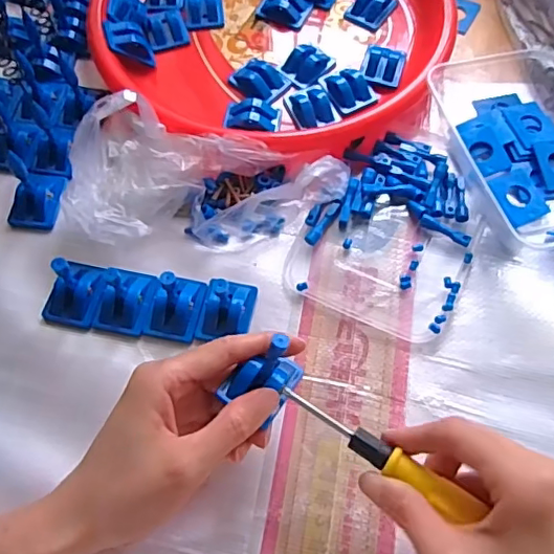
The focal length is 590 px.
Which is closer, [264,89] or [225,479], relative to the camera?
[225,479]

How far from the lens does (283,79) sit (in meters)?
0.479

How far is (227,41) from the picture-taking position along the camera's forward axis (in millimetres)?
508

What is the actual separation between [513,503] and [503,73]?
1.258 feet

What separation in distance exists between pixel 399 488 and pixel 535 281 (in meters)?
0.199

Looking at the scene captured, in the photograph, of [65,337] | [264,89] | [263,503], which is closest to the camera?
[263,503]

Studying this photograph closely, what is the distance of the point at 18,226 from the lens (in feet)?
1.418

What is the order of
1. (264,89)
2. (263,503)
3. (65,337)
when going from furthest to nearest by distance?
(264,89) > (65,337) > (263,503)

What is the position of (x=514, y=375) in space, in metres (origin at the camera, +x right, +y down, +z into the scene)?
(0.152, 0.063, 0.379)

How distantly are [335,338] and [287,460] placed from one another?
84 mm

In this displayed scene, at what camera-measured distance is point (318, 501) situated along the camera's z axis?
348mm

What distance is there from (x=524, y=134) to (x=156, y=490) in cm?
36.5

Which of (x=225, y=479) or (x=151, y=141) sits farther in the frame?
(x=151, y=141)

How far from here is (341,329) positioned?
395 millimetres

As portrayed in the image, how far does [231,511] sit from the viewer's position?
1.138 feet

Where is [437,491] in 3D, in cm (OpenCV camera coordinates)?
(7.9, 10.5, 29.3)

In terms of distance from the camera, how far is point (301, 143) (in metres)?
0.437

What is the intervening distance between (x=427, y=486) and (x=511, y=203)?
0.228 m

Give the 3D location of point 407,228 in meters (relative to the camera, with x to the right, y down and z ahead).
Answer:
(0.095, -0.036, 0.427)

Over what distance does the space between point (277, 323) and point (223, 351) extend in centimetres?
8.6

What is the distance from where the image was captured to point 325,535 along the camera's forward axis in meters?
0.339

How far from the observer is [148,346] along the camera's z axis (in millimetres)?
392
